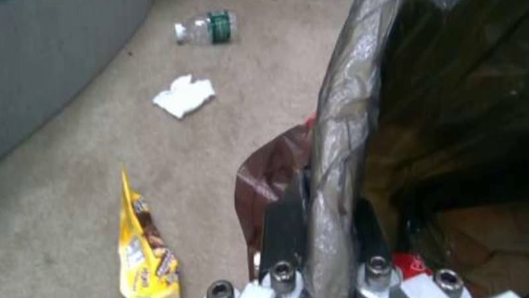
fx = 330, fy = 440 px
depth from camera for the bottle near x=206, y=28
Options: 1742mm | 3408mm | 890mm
890mm
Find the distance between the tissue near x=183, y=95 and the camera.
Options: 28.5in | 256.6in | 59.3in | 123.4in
28.5in
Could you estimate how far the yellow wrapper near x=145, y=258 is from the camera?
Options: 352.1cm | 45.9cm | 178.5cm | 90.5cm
45.9cm
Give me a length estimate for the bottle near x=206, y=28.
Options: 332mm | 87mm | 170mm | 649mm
170mm
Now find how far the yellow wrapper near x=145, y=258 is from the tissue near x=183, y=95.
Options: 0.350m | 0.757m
0.350m
